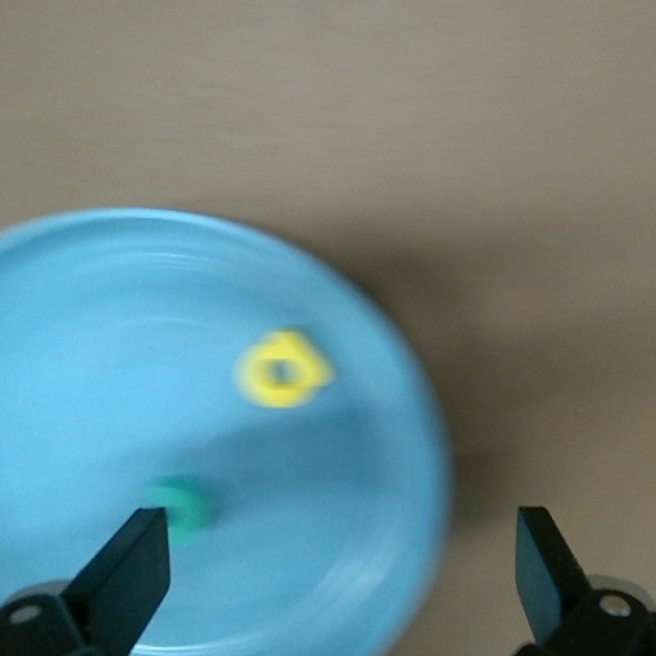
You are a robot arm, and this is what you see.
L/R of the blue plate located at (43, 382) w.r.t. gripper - left
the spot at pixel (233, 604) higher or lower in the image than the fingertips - lower
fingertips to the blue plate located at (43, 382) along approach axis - 1.9 inches
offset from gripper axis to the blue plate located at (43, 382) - left: 4.3 inches, up: 1.1 inches
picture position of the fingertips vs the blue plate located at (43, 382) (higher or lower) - lower
